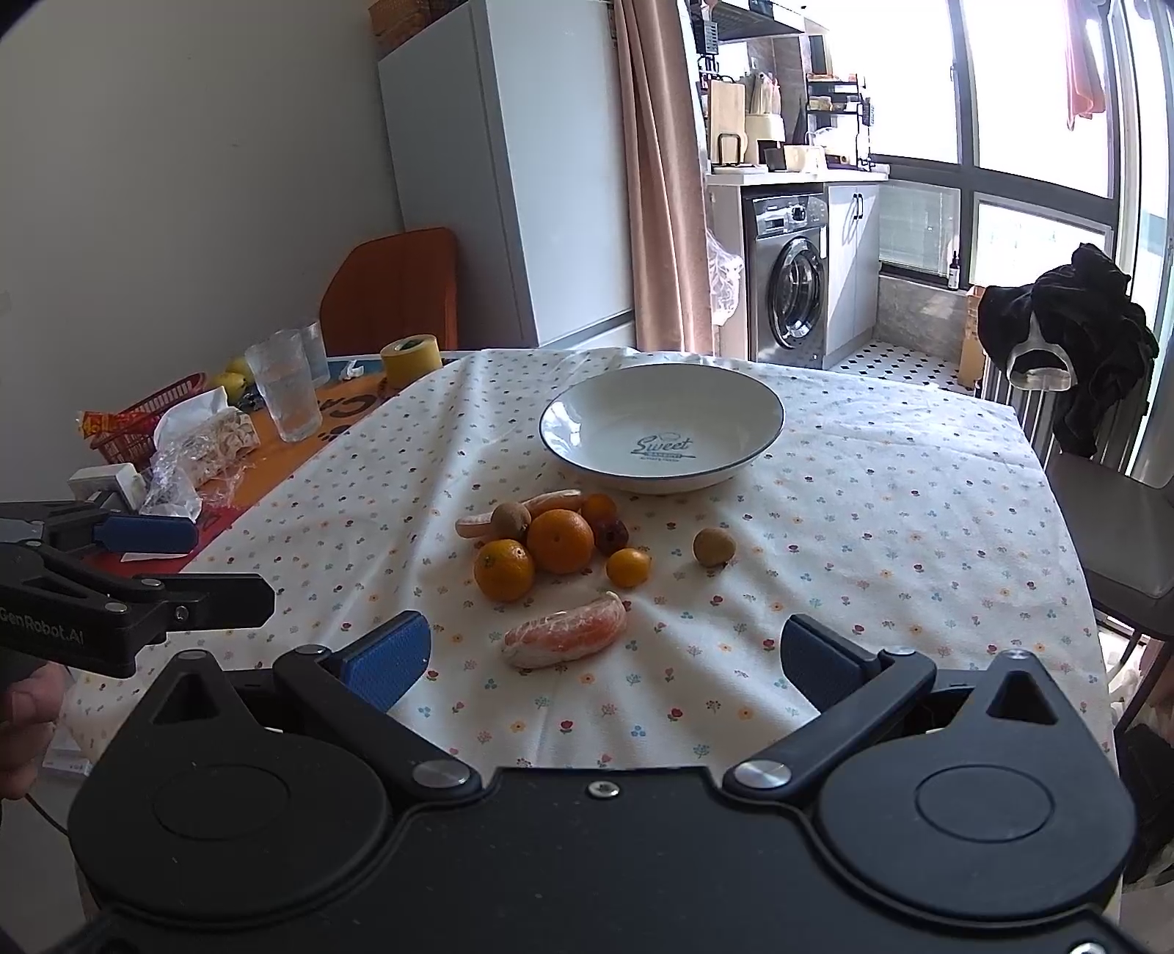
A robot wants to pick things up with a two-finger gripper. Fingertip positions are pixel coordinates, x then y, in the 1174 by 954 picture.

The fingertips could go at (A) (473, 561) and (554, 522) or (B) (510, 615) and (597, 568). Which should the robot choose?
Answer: A

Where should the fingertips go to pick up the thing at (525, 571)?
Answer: [[471, 591], [601, 547]]

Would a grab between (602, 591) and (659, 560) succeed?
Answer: Yes

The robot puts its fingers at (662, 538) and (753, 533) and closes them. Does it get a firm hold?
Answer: No

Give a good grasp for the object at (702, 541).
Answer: [[662, 559], [762, 545]]

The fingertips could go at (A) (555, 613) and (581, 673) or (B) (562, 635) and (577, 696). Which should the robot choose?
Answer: A

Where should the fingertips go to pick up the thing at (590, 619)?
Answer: [[567, 685], [568, 602]]

